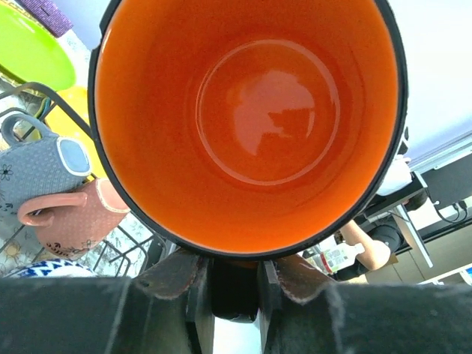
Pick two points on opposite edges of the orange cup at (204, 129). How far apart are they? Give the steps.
Real span ≈ 9.1 cm
Edges: (92, 129), (402, 129)
Span in pixels = 402 − 92 = 310 px
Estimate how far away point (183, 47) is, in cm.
12.1
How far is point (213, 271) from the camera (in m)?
0.105
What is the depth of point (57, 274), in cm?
28.3
